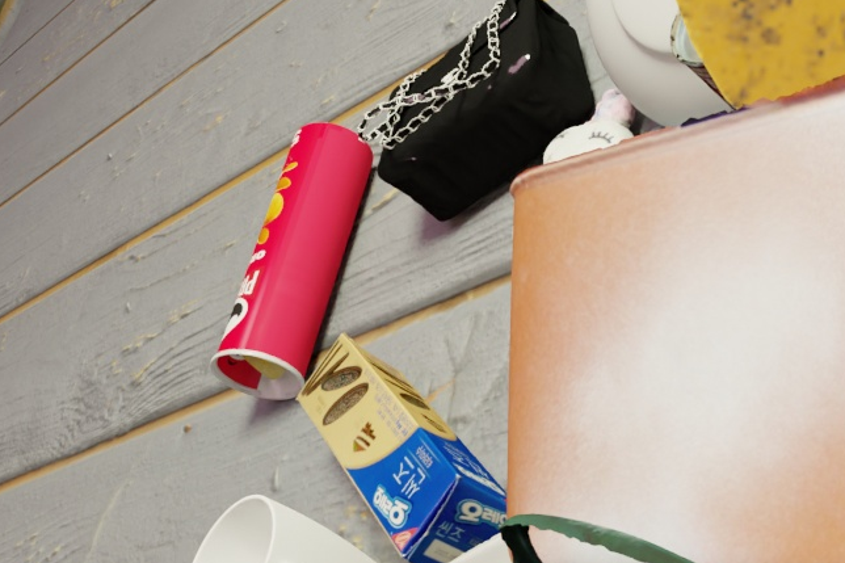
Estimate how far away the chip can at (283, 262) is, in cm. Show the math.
Opposite edges: (345, 128), (249, 395)
True size across the view ≈ 22.2 cm
Apparent size = √((345 − 249)² + (395 − 128)²) = 284 px
Focal length ≈ 1200 px
Depth = focal length × true size ÷ apparent size = 1200 × 22.2 ÷ 284 = 93.8 cm
